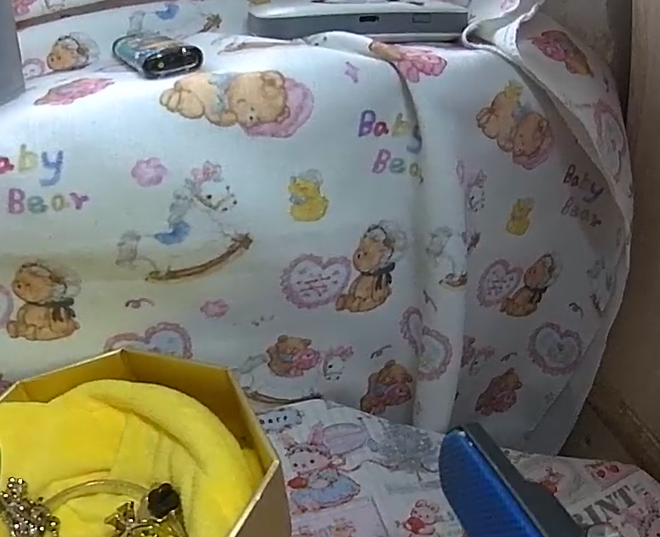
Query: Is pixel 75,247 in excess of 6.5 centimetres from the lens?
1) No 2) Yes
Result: 2)
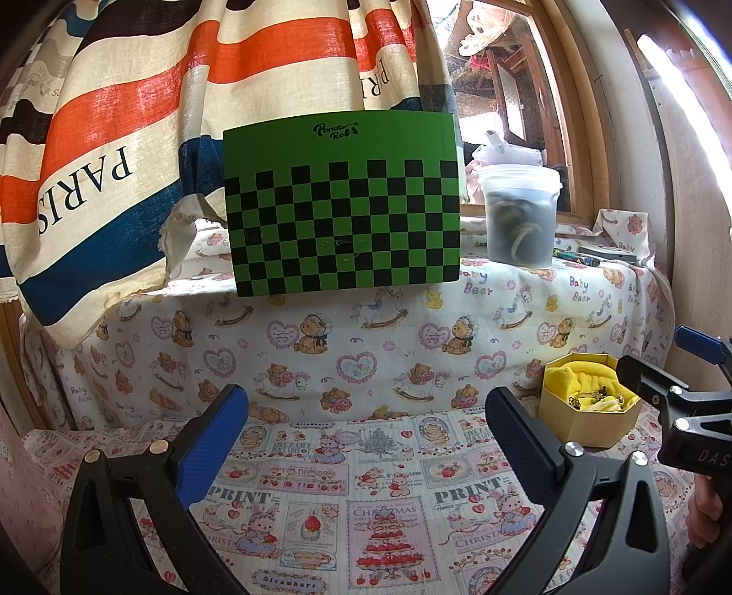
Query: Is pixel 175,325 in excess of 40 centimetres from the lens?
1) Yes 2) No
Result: 2)
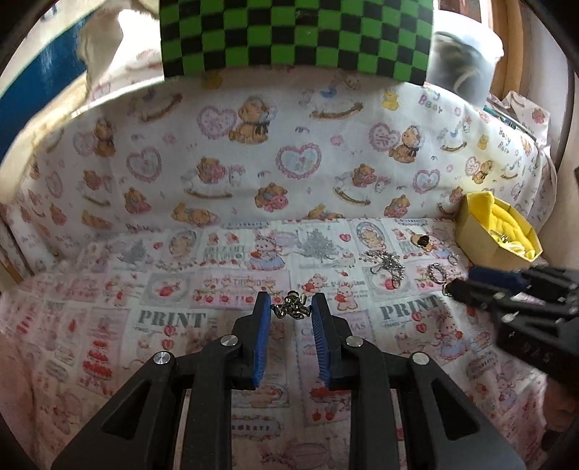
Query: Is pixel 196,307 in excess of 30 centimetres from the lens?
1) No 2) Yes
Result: 1)
